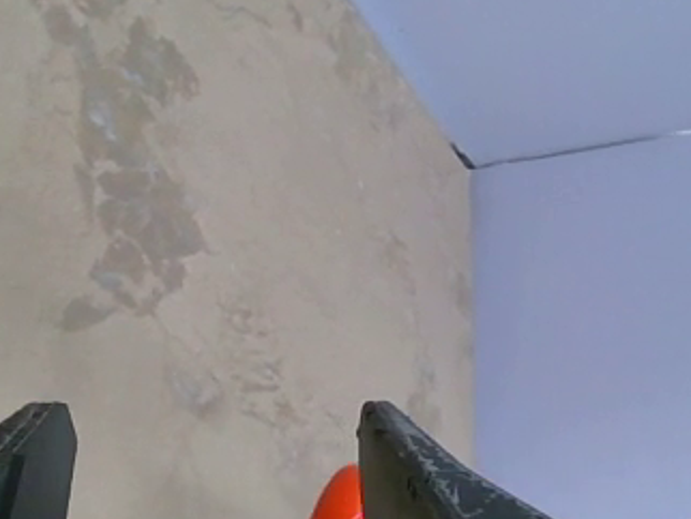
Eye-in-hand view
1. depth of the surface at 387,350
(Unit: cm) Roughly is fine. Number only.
65
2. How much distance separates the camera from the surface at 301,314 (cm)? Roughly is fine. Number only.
53
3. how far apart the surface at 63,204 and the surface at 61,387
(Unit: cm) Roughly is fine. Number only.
8
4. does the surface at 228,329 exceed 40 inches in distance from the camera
No
